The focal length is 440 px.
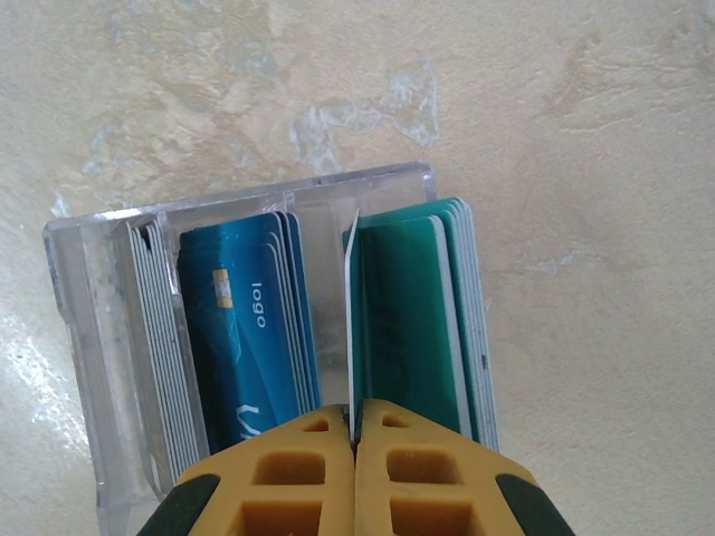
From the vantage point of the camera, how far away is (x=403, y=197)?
164mm

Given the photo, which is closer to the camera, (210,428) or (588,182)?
(210,428)

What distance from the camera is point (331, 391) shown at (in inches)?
6.54

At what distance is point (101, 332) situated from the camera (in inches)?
6.35

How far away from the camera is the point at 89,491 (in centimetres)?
16.5

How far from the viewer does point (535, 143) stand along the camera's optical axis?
0.545 ft

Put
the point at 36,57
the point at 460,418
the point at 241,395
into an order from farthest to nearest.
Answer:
1. the point at 36,57
2. the point at 241,395
3. the point at 460,418

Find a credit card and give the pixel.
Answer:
[351, 312]

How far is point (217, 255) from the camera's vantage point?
0.371 feet

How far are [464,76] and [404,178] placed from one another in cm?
4.4

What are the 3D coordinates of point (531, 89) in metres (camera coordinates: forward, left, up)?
(0.165, -0.066, 0.066)

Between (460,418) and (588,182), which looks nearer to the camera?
(460,418)

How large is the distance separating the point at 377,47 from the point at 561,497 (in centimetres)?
19.0

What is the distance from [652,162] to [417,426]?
15.4cm

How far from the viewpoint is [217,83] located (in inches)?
6.24

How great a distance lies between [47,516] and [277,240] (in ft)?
0.49

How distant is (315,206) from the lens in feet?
0.55

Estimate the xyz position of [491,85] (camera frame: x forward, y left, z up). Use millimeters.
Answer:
(164, -51, 67)
